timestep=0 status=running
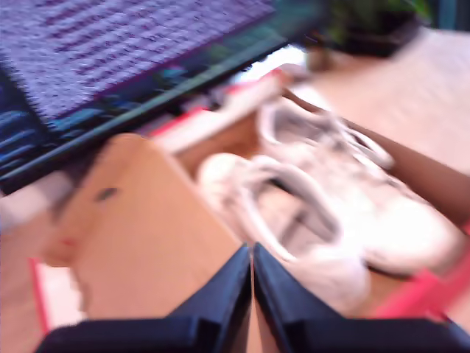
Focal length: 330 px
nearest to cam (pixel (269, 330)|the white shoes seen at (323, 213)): Pixel (269, 330).
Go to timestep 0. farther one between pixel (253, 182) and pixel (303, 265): Pixel (253, 182).
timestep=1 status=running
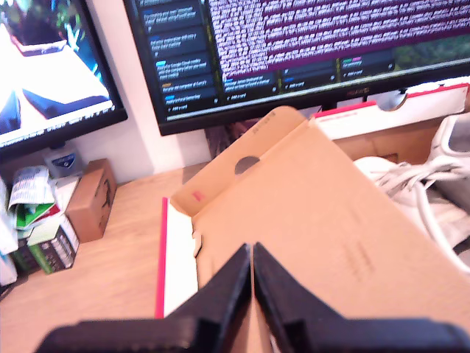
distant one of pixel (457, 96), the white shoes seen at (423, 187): Pixel (457, 96).
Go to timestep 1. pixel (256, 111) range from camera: 460 millimetres.
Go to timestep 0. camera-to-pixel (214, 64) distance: 488 millimetres.
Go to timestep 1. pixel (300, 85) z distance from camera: 449 millimetres.
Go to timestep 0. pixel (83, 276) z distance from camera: 426 millimetres.
